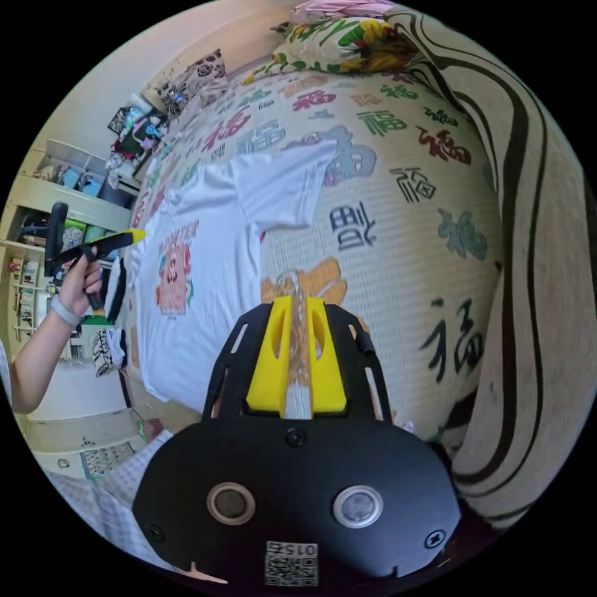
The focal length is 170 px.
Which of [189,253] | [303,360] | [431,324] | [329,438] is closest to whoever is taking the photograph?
[329,438]

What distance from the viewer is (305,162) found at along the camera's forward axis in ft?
1.093

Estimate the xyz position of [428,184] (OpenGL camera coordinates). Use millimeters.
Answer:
(260, 243, -248)

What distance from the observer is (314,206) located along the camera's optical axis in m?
0.321

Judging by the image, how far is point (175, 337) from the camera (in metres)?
0.470

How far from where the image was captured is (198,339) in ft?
1.387

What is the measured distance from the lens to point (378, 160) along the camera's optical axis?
282mm

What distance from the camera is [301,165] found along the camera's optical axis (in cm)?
33.6

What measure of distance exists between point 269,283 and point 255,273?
0.041m

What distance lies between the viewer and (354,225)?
294 mm

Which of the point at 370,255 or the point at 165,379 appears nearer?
the point at 370,255

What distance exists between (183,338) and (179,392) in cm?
21.3

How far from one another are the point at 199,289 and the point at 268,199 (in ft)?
0.959

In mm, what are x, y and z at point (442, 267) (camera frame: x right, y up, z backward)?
(243, 63, -237)

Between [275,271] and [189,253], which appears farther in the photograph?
[189,253]

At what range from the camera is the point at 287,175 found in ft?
1.139

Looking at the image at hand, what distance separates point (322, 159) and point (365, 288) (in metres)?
0.314

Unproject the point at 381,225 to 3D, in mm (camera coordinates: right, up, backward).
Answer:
(146, 142, -279)

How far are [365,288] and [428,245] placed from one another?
0.463 ft

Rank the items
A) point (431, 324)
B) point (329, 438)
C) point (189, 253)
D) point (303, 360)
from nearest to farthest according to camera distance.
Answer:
point (329, 438), point (431, 324), point (303, 360), point (189, 253)

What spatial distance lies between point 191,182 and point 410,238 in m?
0.744

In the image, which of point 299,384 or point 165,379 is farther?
point 165,379

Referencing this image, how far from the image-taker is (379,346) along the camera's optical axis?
0.880ft
